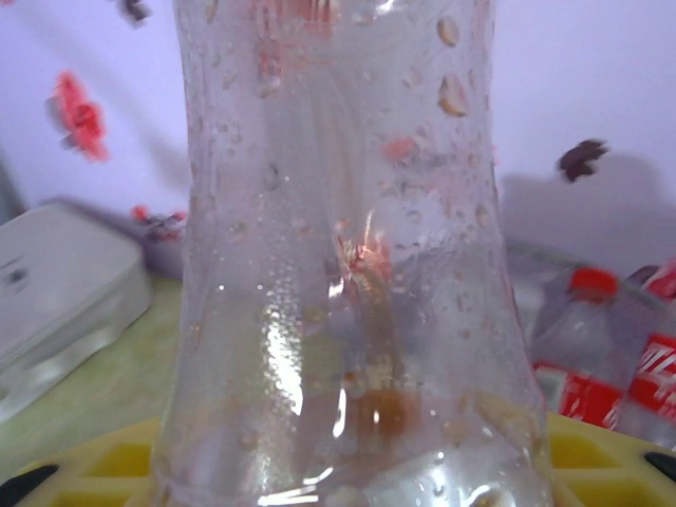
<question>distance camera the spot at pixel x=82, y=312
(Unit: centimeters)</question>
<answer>49.1 centimeters</answer>
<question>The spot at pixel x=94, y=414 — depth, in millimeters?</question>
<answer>484 millimeters</answer>
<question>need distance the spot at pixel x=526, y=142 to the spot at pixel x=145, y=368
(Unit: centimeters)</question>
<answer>51.8 centimeters</answer>
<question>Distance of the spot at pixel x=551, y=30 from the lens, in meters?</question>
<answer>0.313 meters</answer>
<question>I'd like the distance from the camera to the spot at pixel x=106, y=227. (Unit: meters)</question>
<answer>0.599 meters</answer>
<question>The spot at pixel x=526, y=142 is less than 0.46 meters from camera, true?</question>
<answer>yes</answer>
